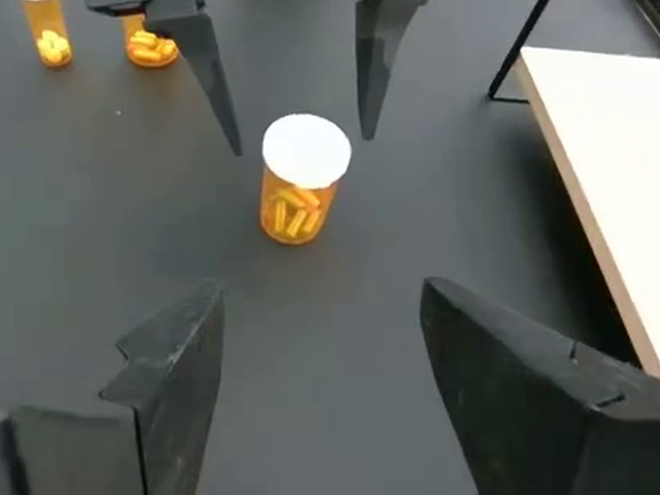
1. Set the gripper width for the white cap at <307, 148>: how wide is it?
4.5 centimeters
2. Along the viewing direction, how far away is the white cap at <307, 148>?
26.7 centimeters
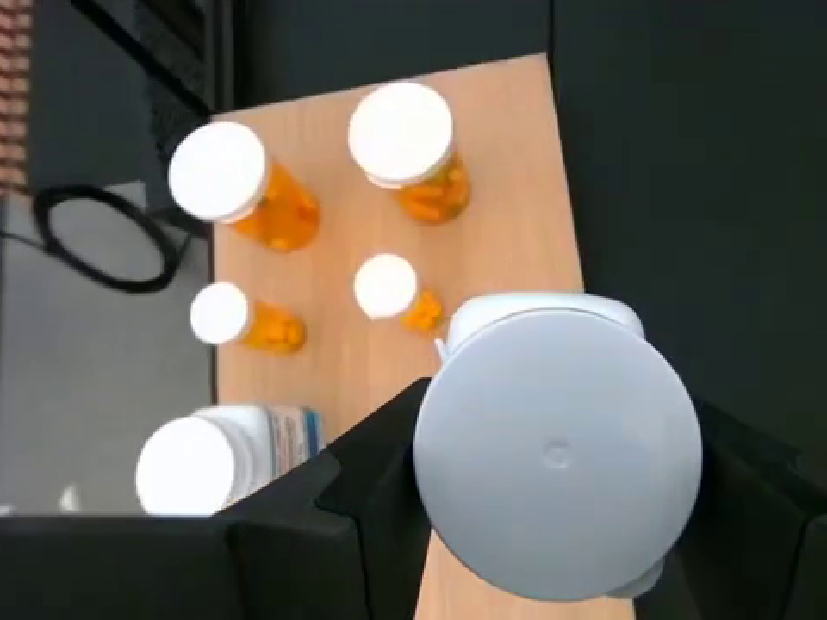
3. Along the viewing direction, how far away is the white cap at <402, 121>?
23.5 centimeters
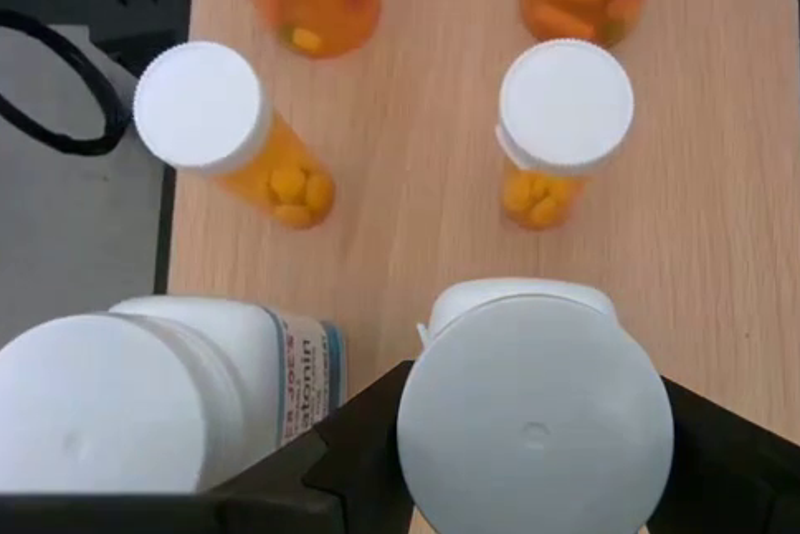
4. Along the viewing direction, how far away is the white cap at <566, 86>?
10.5 centimeters
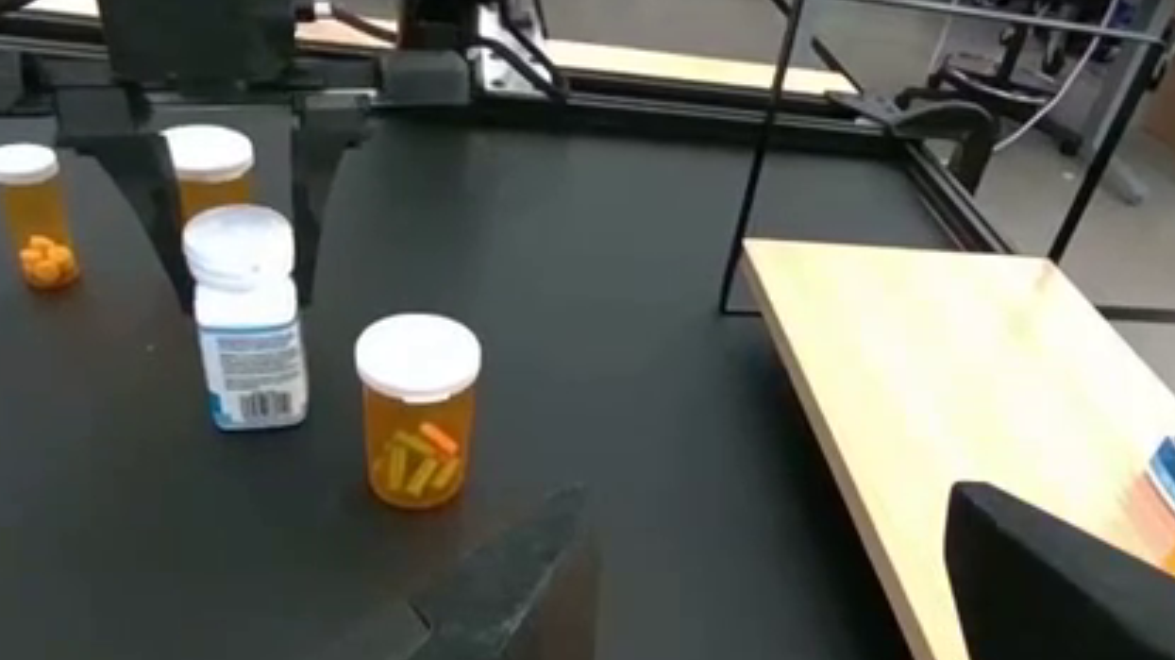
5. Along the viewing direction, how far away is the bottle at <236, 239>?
34.2 centimeters
